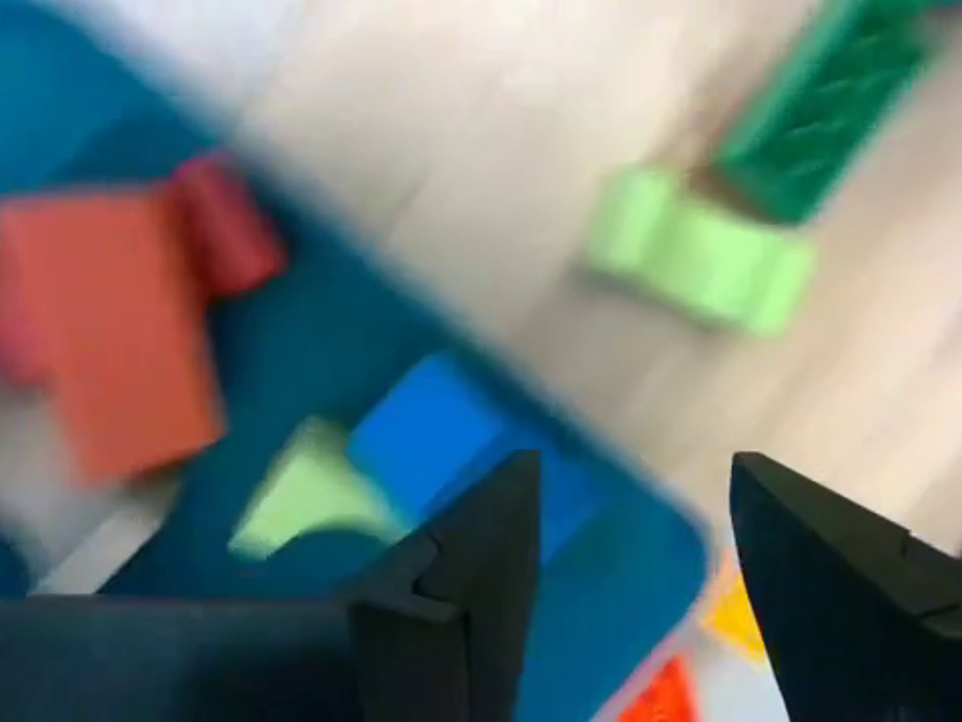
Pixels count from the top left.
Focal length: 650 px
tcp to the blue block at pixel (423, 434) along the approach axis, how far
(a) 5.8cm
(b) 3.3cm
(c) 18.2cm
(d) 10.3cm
(b)
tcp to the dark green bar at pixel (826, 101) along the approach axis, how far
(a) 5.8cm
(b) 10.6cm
(b)
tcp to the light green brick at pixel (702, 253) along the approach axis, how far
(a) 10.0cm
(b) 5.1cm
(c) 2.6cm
(a)
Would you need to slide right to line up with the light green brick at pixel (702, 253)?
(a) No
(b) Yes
(b)
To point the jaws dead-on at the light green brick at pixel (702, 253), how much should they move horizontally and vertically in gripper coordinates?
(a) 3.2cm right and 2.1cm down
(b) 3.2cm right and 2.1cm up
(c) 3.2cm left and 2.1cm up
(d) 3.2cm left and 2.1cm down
(b)
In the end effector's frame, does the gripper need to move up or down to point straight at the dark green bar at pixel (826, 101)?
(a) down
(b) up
(b)
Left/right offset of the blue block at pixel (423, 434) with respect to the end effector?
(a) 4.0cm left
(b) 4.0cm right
(a)
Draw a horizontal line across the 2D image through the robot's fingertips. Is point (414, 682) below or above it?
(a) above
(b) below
(b)
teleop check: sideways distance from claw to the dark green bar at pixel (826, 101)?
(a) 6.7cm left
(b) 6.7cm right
(b)
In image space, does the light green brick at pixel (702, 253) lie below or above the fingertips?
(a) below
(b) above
(b)
